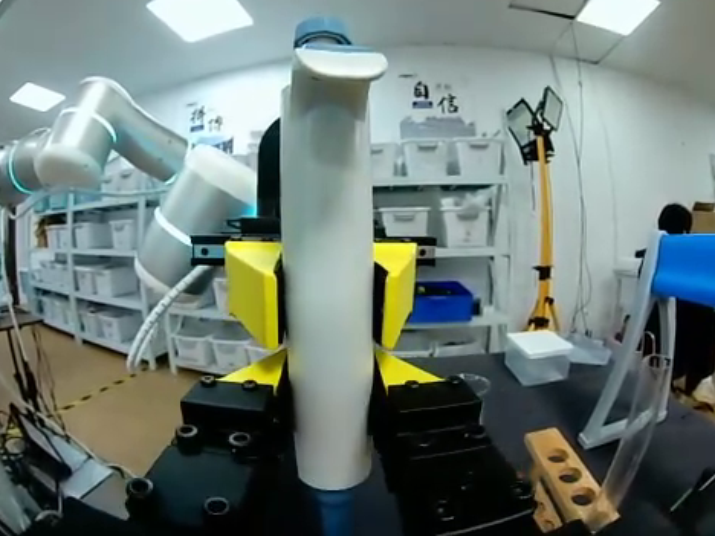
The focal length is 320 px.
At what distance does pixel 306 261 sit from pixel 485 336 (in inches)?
96.08

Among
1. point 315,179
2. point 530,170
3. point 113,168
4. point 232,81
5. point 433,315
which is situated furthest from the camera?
point 232,81

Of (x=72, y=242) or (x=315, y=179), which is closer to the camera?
(x=315, y=179)

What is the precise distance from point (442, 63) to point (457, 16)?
0.466m

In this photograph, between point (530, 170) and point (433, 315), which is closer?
point (433, 315)

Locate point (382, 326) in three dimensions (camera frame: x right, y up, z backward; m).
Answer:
(0.007, -0.017, -0.092)

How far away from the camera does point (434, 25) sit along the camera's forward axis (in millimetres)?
1893

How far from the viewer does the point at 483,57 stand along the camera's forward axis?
2123 millimetres

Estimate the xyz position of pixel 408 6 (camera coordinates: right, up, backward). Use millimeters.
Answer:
(403, 1800, -1688)

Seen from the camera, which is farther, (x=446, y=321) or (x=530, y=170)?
(x=530, y=170)

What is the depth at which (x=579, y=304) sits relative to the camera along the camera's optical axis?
85.57 inches

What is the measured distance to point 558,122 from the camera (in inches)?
60.20

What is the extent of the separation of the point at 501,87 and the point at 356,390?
278.6cm

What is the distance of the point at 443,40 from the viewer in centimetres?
209.2

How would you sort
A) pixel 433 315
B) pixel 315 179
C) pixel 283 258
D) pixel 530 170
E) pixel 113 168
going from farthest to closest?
1. pixel 113 168
2. pixel 530 170
3. pixel 433 315
4. pixel 283 258
5. pixel 315 179

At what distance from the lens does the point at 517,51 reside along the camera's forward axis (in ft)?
6.804

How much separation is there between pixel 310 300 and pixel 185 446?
5.2 centimetres

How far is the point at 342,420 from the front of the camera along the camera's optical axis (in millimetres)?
88

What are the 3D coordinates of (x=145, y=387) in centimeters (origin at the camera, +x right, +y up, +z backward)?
(-144.6, -88.0, -179.3)

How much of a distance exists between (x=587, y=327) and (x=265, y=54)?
3.604 meters

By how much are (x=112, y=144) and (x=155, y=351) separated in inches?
91.97

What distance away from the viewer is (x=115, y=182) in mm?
2055

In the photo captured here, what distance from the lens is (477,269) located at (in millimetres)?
2290
